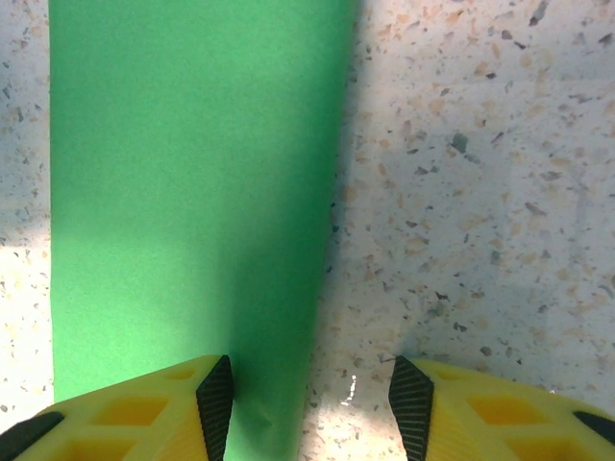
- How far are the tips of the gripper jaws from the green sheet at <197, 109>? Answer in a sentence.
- The gap between the jaw tips and the green sheet at <197, 109> is about 7.3cm.
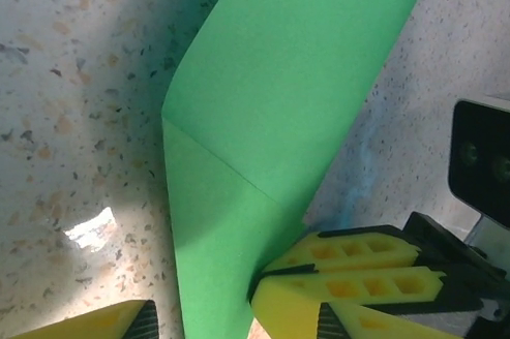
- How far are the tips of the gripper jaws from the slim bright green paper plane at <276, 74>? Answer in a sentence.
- The gap between the jaw tips and the slim bright green paper plane at <276, 74> is about 6.9cm.
